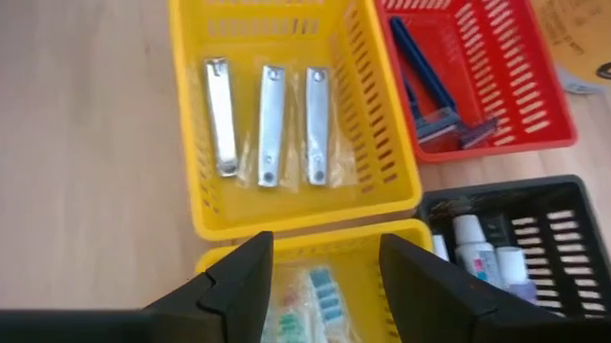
Query: I wonder which is closer to the gripper fingertips, the ribbed white cap near [512, 263] or the yellow basket near [317, 32]. Tell me briefly.
Result: The closer one is the ribbed white cap.
